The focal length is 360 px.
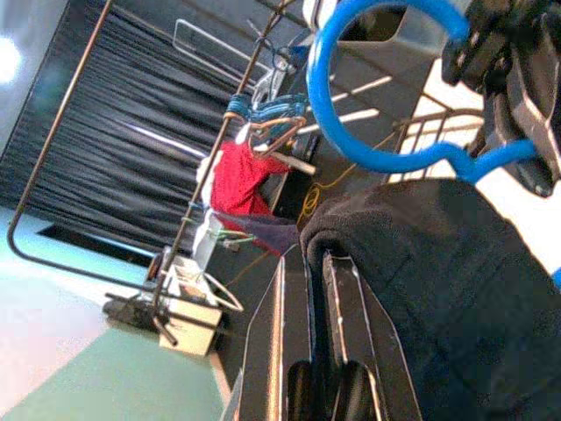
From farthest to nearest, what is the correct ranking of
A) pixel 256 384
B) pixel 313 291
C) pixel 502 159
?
pixel 502 159 > pixel 313 291 > pixel 256 384

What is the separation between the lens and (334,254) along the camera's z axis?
86 mm

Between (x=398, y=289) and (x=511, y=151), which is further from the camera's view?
(x=511, y=151)

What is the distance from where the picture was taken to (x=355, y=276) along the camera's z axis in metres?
0.079

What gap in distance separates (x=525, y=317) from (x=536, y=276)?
1.2cm

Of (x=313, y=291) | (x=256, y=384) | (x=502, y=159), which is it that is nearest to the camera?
(x=256, y=384)

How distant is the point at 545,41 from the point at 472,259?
9.1 cm

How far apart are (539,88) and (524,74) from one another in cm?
1.1

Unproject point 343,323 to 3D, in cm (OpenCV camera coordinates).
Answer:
(1.2, 2.2, 6.8)

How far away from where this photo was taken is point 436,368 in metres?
0.093

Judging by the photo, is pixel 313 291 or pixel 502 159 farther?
pixel 502 159

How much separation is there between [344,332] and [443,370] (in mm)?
45

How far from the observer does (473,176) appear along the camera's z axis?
4.74 inches

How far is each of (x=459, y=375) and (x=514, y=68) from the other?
0.116 meters

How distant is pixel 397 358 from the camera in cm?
6.4

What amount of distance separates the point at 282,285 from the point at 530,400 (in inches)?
2.93

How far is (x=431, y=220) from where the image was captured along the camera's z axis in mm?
98

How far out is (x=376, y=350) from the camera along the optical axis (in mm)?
65

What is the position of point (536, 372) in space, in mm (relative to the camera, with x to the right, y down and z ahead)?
(66, 43, 92)

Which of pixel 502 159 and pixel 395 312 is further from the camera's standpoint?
pixel 502 159

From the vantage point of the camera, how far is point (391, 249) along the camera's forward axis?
89 millimetres

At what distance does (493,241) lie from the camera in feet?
0.323

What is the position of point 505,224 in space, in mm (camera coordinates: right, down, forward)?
(68, 5, 109)
